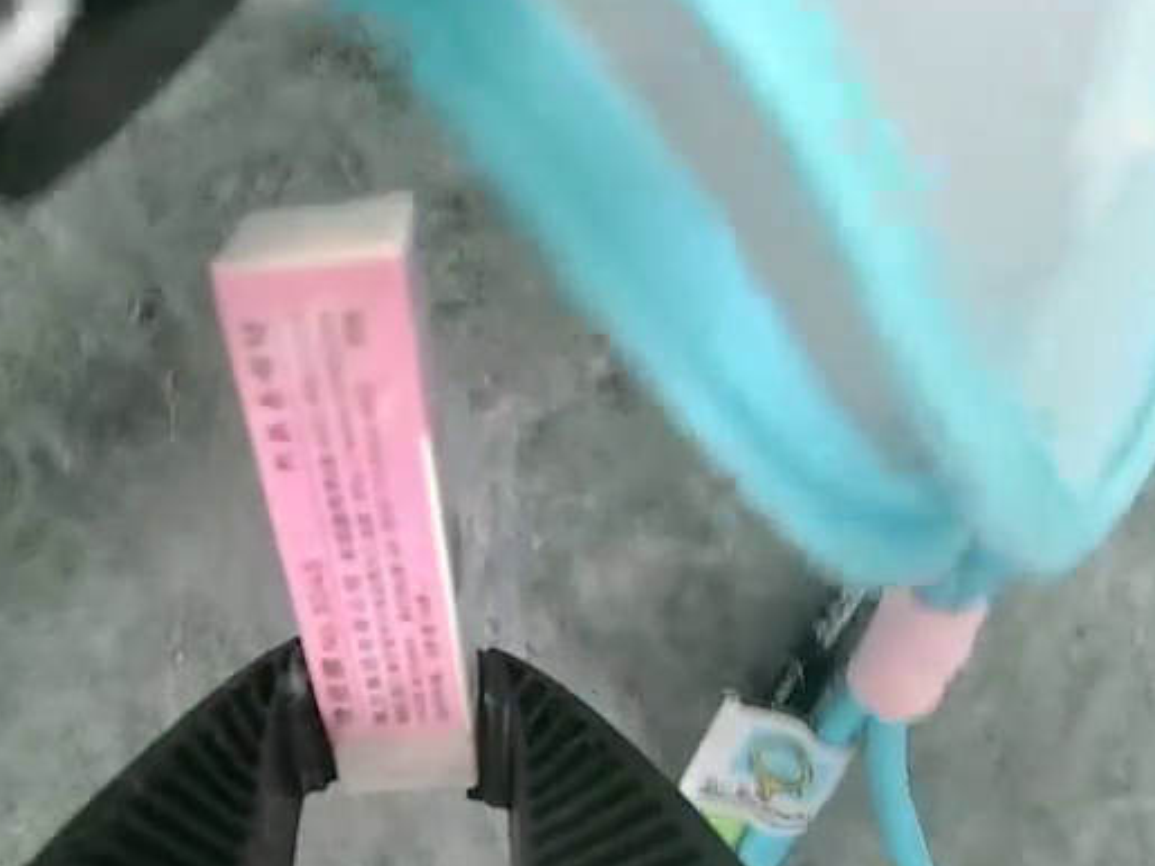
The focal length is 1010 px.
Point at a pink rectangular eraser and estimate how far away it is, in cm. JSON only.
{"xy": [355, 472], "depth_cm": 10.8}
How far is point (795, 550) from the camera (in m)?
0.21
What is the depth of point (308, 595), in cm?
11.5
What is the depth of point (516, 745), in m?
0.11
